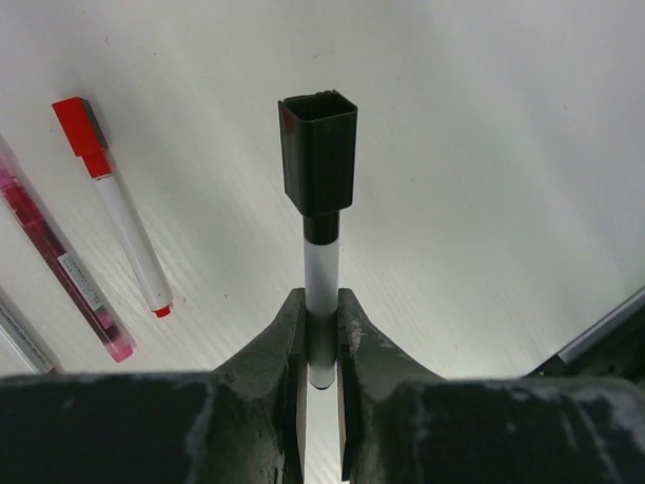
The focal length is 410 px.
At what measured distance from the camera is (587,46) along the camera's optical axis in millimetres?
227

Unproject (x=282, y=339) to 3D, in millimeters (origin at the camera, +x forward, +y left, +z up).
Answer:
(97, 9, -23)

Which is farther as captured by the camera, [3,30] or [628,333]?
[628,333]

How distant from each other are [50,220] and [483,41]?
23.2cm

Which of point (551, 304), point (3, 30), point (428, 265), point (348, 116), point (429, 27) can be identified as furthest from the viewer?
point (551, 304)

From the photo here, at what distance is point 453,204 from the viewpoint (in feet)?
0.752

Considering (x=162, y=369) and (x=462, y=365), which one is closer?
(x=162, y=369)

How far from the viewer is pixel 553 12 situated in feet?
0.717

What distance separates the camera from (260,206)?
0.680 ft

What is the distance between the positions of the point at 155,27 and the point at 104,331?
0.466 feet

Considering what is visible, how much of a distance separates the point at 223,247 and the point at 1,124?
0.353 ft

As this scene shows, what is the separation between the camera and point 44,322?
19.7 cm

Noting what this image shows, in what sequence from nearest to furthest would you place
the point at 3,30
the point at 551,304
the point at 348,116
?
the point at 348,116 < the point at 3,30 < the point at 551,304

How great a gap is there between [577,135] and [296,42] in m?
0.170

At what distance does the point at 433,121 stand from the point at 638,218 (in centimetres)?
15.8

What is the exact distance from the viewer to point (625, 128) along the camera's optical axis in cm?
24.3

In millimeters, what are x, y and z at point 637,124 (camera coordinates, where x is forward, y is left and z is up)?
(244, -191, 71)

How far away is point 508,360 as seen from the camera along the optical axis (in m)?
0.260

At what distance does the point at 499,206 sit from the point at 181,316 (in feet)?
0.608

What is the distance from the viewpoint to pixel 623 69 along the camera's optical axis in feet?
0.769

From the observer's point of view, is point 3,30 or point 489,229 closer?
point 3,30

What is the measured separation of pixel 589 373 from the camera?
265 mm

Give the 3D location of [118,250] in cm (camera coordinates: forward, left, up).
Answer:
(19.8, 9.8, -0.4)
